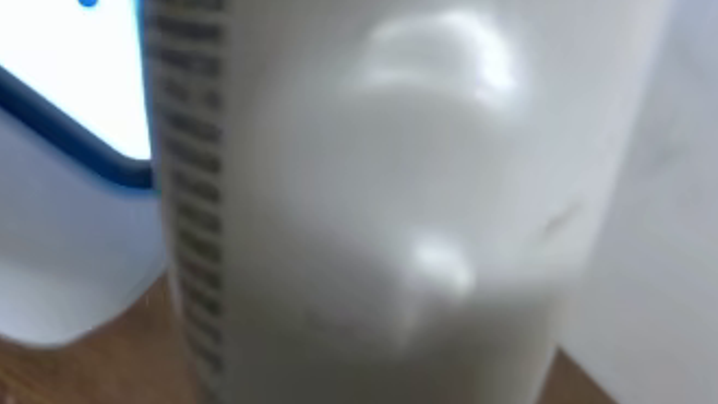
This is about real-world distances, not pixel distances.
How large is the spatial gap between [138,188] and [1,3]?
1.74 inches

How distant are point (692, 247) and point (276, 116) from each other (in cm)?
22.7

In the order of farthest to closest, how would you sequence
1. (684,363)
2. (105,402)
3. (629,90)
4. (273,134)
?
(684,363) → (629,90) → (105,402) → (273,134)

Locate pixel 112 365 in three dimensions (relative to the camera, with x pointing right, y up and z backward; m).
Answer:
(-0.071, -0.047, -0.201)

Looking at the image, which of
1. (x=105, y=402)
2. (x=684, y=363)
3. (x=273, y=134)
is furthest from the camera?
(x=684, y=363)

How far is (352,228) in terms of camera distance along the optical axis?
0.110 m

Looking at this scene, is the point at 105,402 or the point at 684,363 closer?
the point at 105,402

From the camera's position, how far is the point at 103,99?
5.61 inches

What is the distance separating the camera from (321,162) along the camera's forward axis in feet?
0.349

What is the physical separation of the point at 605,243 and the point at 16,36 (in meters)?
0.236

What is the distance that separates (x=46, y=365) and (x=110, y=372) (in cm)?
1.8

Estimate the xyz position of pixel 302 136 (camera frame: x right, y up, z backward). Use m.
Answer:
(-0.009, 0.010, -0.105)

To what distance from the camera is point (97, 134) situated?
14.2 centimetres

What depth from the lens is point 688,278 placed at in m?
0.292

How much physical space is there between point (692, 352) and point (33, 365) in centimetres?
27.9

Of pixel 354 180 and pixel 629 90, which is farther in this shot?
pixel 629 90

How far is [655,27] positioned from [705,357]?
18.3cm

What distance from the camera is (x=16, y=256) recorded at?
0.469 ft

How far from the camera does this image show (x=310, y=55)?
10.2 centimetres

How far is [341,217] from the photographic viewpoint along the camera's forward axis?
0.109m

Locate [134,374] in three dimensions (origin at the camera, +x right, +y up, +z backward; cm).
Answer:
(-6.6, -5.0, -20.4)

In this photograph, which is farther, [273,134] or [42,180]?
[42,180]

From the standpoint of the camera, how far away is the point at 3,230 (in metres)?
0.138
